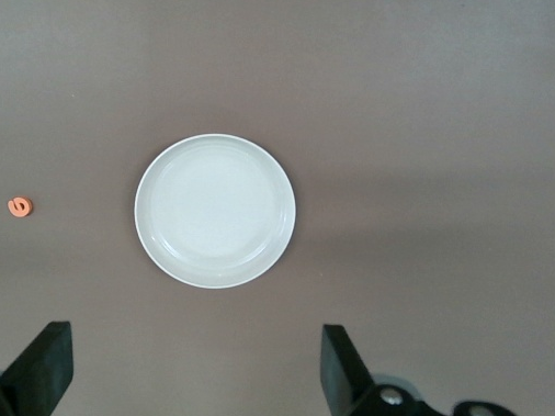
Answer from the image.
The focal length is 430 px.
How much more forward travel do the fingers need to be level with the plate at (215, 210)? about 14.9in
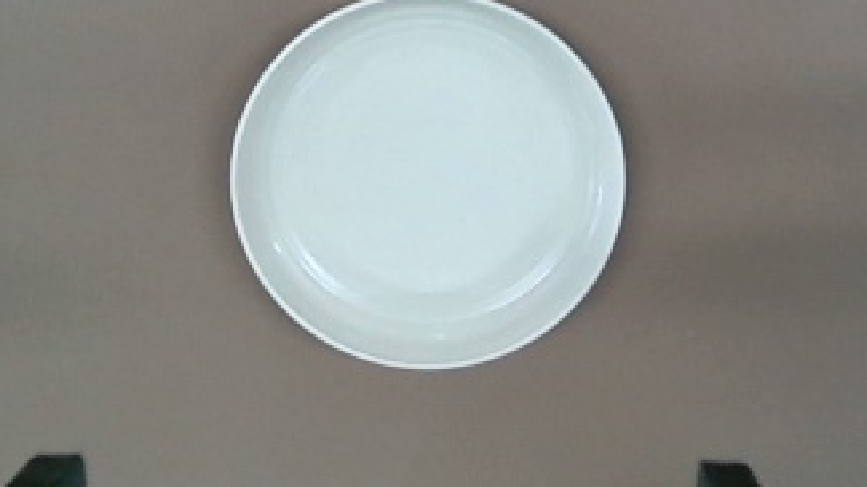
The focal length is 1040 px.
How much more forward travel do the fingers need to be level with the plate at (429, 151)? about 14.8in
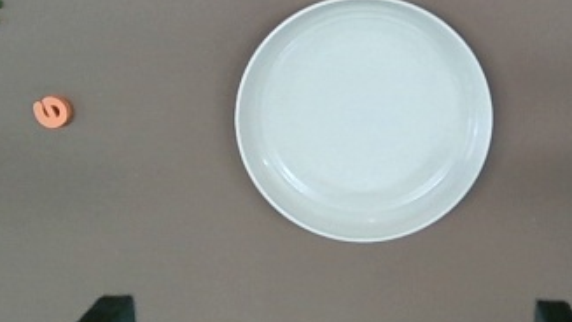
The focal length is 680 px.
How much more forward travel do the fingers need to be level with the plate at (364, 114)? about 14.9in
